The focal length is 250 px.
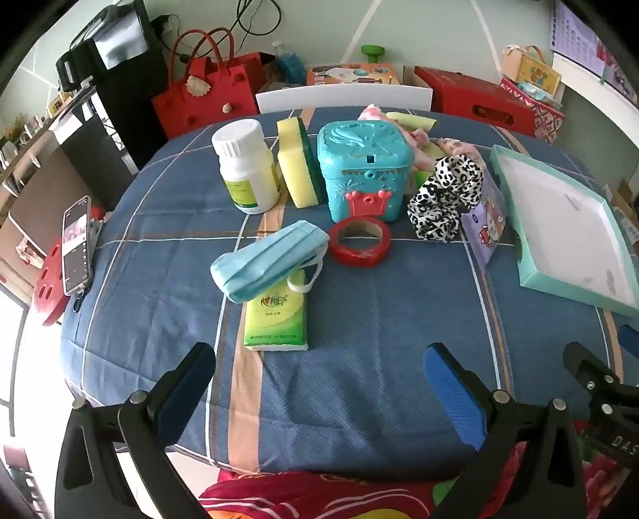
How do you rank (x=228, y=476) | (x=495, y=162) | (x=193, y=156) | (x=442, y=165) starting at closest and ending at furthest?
(x=228, y=476) → (x=442, y=165) → (x=495, y=162) → (x=193, y=156)

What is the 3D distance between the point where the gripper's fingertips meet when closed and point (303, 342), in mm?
43

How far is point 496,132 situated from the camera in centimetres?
34.7

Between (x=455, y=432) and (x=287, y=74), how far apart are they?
88.4cm

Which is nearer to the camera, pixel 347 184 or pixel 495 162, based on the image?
pixel 347 184

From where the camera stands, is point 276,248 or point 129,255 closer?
point 276,248

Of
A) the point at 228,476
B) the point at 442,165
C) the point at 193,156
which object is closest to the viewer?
the point at 228,476

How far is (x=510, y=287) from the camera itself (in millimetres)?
185

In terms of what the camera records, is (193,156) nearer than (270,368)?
No

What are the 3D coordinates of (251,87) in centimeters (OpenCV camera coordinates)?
(-15.4, -43.4, 43.0)

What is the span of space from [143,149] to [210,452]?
2.300ft

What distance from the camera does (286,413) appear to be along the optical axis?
0.158m

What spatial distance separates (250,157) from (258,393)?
0.209 meters

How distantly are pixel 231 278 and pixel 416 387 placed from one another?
0.156m

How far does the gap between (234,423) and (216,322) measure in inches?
3.56

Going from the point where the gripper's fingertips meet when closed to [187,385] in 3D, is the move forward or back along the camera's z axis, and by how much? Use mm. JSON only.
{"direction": "back", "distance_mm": 56}

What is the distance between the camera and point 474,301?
185mm

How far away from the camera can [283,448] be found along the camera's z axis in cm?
14.4

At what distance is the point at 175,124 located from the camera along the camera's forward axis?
49.2 centimetres

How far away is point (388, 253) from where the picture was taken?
22.1 centimetres

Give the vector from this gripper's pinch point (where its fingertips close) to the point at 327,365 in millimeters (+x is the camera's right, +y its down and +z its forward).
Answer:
(7, 33, 45)

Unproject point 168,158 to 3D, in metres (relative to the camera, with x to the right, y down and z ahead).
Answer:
(-0.301, -0.235, 0.387)

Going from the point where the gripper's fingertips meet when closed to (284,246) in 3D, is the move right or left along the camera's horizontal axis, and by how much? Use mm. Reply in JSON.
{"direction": "left", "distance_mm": 25}

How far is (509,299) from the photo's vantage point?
0.180 metres

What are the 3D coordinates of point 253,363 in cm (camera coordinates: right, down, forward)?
(-5.2, 7.1, 18.2)

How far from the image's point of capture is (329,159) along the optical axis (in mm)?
180

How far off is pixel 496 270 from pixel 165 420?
0.884 feet
